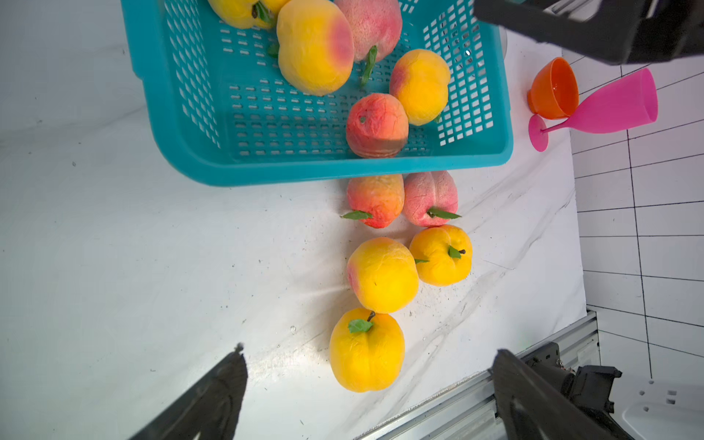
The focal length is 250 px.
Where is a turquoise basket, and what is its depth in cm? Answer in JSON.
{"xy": [238, 129], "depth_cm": 25.0}
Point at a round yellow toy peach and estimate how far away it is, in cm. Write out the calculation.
Pixel: (382, 274)
Endpoints: (353, 291), (413, 259)
Apparent size = sqrt((413 - 353)**2 + (291 - 259)**2) = 68 px
Actual size ~ 6.8 cm
Distance = focal length * actual size / apparent size = 250 * 6.8 / 68 = 25.0 cm
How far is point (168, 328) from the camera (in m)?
0.216
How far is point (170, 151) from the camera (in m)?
0.140
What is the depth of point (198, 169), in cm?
14.6
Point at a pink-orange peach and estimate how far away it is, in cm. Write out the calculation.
Pixel: (377, 120)
Endpoints: (347, 125), (408, 125)
Apparent size = 408 - 347 = 61 px
Actual size ~ 6.7 cm
Distance = focal length * actual size / apparent size = 250 * 6.7 / 61 = 27.5 cm
